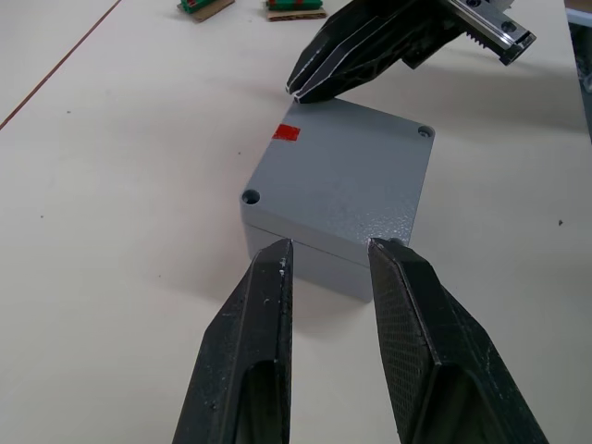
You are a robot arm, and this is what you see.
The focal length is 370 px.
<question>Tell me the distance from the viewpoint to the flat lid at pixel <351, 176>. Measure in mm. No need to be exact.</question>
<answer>Approx. 152 mm</answer>
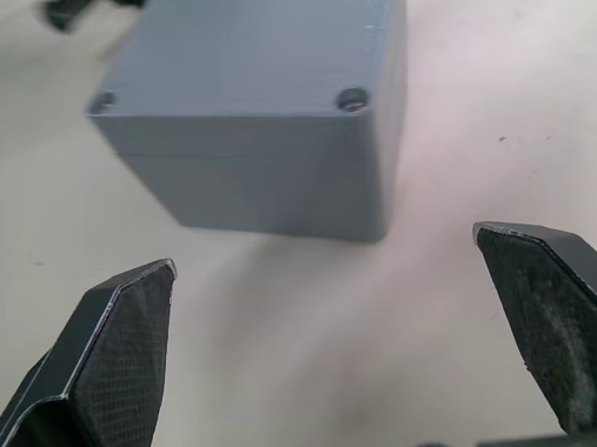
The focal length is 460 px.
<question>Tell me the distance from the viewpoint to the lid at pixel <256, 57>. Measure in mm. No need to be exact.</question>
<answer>Approx. 116 mm</answer>
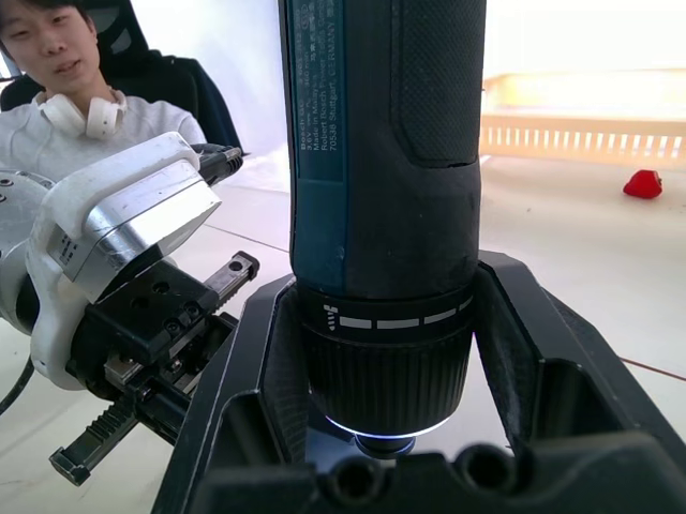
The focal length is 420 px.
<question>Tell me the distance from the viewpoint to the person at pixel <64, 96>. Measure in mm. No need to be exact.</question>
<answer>Approx. 814 mm</answer>
